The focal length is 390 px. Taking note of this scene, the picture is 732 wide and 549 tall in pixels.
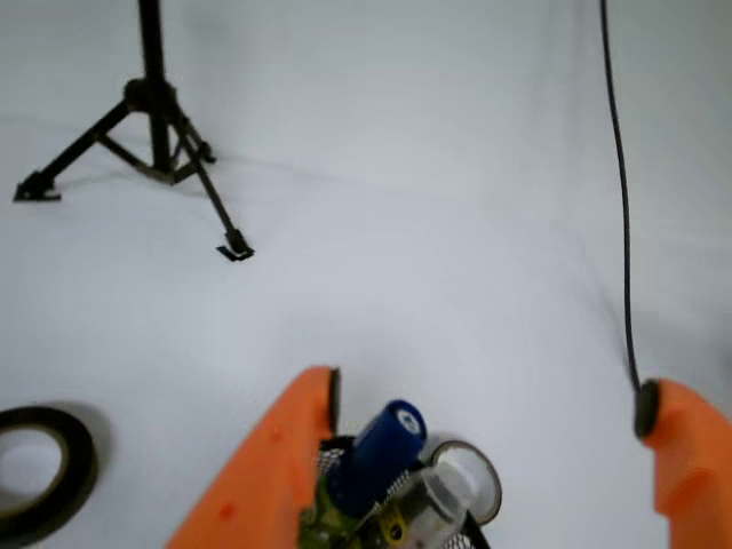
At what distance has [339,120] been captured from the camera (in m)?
0.446

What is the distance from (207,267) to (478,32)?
0.367 meters

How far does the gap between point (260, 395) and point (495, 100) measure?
0.415 metres

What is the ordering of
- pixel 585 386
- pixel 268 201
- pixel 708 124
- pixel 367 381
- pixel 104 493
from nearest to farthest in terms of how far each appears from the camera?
1. pixel 104 493
2. pixel 367 381
3. pixel 585 386
4. pixel 268 201
5. pixel 708 124

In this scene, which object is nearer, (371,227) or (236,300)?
(236,300)

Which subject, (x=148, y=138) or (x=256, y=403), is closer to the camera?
(x=256, y=403)

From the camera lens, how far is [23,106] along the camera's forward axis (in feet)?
1.262

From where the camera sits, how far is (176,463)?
0.205m

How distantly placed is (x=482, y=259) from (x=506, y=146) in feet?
0.518

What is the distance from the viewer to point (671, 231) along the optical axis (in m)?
0.628

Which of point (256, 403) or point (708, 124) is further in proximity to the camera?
point (708, 124)

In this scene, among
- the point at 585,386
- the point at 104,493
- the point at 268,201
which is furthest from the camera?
the point at 268,201

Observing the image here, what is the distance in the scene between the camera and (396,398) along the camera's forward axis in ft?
0.915

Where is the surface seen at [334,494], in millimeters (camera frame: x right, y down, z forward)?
(-14, 68, 124)

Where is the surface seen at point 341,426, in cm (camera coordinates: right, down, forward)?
(-2.4, 9.3, 25.1)

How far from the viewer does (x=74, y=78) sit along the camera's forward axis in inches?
14.92

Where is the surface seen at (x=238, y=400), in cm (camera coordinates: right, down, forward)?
(-8.7, 7.4, 24.1)

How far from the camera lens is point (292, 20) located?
38.4cm

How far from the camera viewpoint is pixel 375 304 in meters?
0.342

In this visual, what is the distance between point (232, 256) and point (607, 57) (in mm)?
439

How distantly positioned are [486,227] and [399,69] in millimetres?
216

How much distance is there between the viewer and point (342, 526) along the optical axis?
124mm

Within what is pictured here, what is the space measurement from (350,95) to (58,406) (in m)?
0.380
